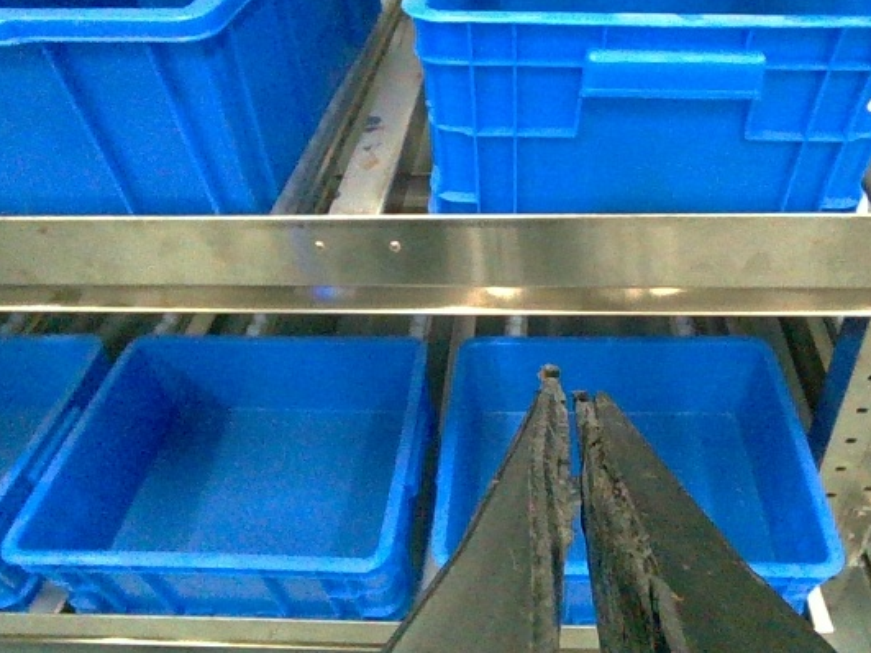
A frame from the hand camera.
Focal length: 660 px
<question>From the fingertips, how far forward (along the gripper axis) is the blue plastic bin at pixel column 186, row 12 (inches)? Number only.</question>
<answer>13.6</answer>
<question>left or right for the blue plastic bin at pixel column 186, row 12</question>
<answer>left</answer>
